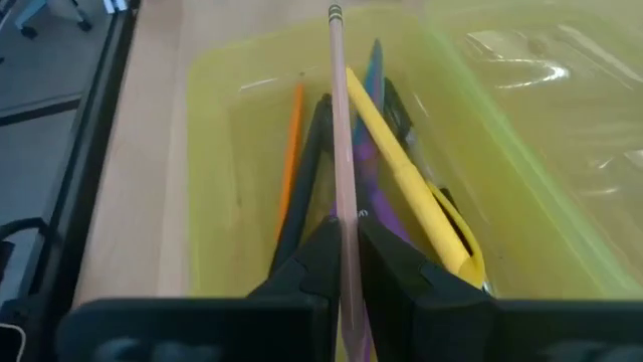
what is distance of the surface at (438, 174) to the camera
=> 171 millimetres
How far into the scene is the orange pencil at (291, 151), counting from the camera?
=> 185 millimetres
What distance separates the orange pencil at (291, 151) from the surface at (498, 31)?
=> 175 millimetres
Out of the surface at (498, 31) and the surface at (432, 309), which is closer in?
=> the surface at (432, 309)
Do you think the surface at (209, 129) or the surface at (433, 279) is closer to the camera?
=> the surface at (433, 279)
From the camera's viewpoint, is the surface at (71, 56) closer in than the surface at (101, 62)? Reply YES or NO.
=> NO
